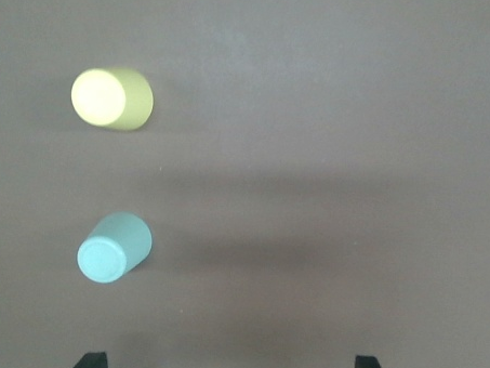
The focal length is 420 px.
Question: If I'm looking through this camera, how far away is the light blue cup near [120, 242]? A rough figure will do. Write numbers in words.
Answer: four hundred eighty-two millimetres

Question: How wide should I open the fingers to get around the light blue cup near [120, 242]? A rough figure will do. Write numbers in words.
Answer: sixty-three millimetres

Question: Actual length of the light blue cup near [120, 242], please. A rough figure will do. Write numbers in words.
Answer: one hundred millimetres

